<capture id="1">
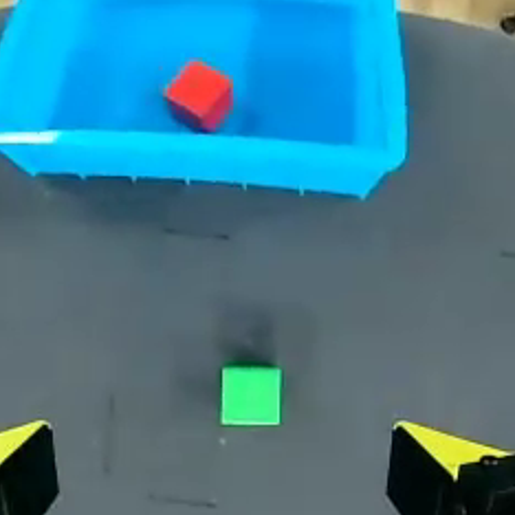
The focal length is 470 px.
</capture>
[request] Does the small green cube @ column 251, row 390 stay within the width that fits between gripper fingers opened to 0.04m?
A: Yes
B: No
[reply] A: Yes
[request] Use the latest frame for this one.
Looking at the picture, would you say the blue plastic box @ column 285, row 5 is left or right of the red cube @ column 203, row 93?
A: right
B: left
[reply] A: right
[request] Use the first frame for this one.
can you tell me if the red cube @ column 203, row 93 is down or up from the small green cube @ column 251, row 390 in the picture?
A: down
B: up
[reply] B: up
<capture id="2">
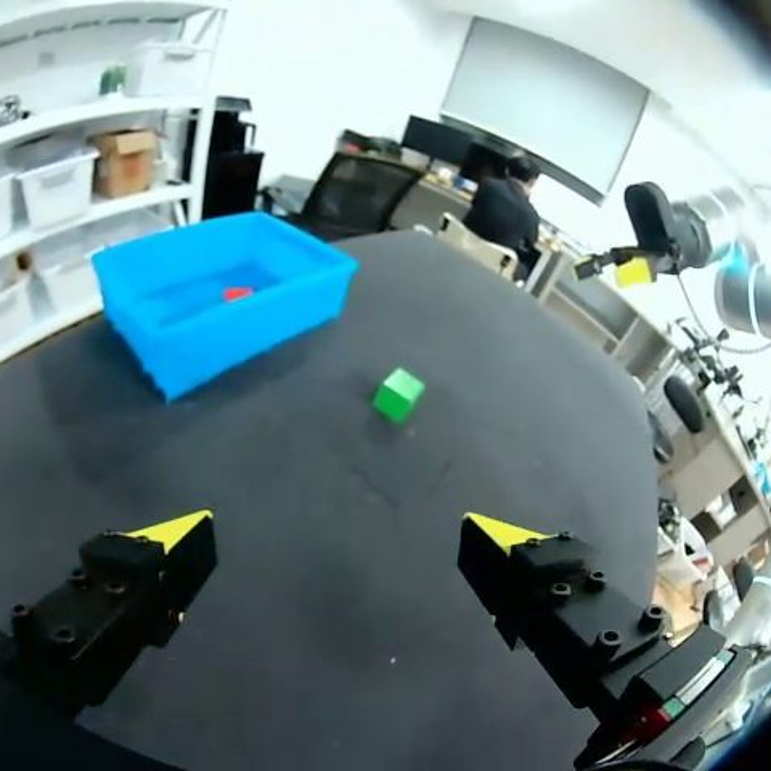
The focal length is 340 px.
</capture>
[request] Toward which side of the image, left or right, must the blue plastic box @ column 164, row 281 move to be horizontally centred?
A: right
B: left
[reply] A: right
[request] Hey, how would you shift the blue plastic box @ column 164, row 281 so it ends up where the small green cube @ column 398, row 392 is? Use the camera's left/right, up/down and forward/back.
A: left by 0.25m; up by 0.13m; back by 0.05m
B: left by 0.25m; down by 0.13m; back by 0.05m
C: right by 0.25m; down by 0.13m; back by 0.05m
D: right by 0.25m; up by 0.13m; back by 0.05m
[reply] C: right by 0.25m; down by 0.13m; back by 0.05m
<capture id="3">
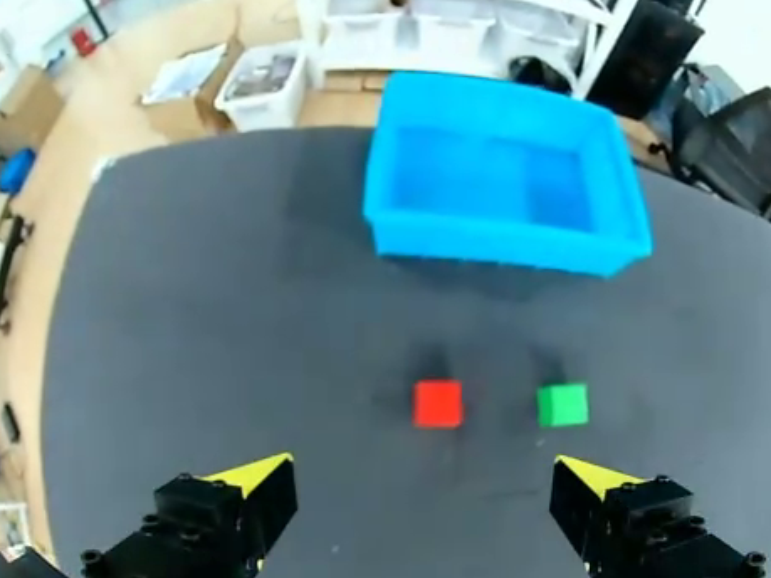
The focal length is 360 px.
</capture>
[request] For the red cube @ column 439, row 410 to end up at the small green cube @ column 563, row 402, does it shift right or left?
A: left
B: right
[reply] B: right
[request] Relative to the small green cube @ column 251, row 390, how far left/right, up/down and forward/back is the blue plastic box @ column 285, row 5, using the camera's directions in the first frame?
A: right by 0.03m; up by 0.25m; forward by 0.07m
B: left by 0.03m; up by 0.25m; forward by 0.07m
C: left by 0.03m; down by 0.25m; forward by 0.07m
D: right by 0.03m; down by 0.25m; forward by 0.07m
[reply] A: right by 0.03m; up by 0.25m; forward by 0.07m
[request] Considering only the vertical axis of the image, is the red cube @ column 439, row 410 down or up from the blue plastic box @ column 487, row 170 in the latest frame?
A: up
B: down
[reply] B: down
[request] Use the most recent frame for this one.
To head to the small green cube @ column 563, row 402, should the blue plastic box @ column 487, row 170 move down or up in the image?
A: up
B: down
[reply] B: down
